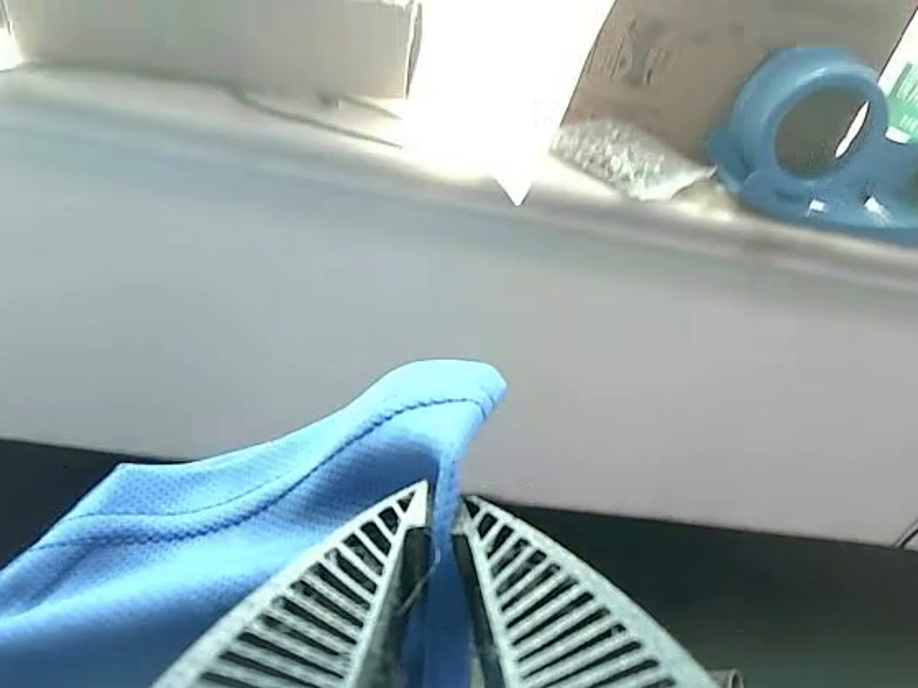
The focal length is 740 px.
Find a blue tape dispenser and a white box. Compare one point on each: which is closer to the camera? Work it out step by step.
Blue tape dispenser: at (851, 143), depth ~ 49.0 cm
White box: at (204, 35), depth ~ 37.3 cm
Depths: 37.3 < 49.0
Closer: white box
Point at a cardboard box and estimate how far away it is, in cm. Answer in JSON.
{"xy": [728, 51], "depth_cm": 47.0}
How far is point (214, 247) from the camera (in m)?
0.43
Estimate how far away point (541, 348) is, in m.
0.48
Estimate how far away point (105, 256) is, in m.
0.43
